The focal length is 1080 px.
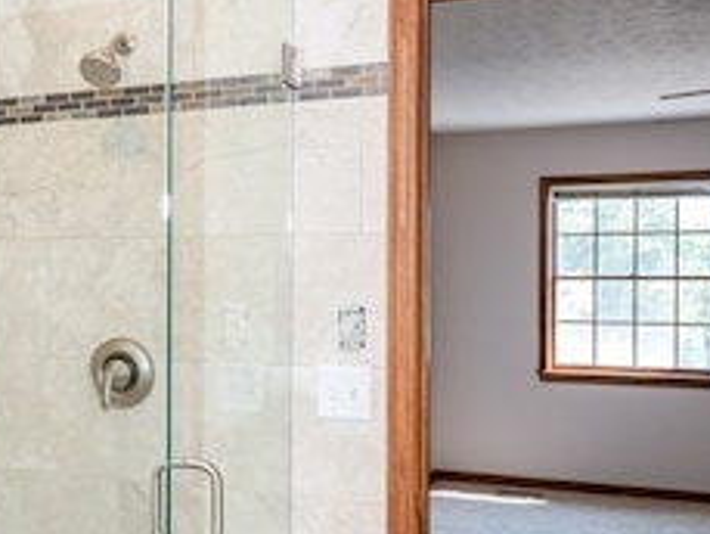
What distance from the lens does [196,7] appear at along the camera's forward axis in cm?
214

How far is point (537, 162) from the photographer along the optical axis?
787 centimetres

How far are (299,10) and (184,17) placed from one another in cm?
50

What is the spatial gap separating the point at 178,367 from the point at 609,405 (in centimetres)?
608

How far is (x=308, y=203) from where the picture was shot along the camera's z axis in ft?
8.28

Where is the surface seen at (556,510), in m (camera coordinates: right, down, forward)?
(1.20, 1.52, 7.16)

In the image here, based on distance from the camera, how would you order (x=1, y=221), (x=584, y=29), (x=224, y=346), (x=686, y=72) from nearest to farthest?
(x=1, y=221) → (x=224, y=346) → (x=584, y=29) → (x=686, y=72)

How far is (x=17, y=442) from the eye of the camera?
167 centimetres

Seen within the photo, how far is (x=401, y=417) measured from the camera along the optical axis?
2444 millimetres

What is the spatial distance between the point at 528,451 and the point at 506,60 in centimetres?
321

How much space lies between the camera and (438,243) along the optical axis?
8.11 metres

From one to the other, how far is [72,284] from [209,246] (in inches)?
14.7

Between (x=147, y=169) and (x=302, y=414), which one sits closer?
(x=147, y=169)

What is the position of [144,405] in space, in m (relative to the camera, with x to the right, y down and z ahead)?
(-0.39, 0.25, 1.96)

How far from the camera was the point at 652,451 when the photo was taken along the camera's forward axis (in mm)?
7672

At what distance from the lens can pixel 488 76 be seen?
604 cm

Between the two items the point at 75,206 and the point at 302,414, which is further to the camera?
the point at 302,414

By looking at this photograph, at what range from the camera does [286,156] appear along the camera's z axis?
250 cm

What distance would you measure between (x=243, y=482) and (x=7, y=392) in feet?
2.49

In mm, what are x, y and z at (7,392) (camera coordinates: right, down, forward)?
(-546, 199, 1643)

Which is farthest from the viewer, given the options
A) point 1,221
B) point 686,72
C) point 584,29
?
point 686,72

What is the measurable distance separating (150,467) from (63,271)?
0.44 m

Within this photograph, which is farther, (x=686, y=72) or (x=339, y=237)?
(x=686, y=72)
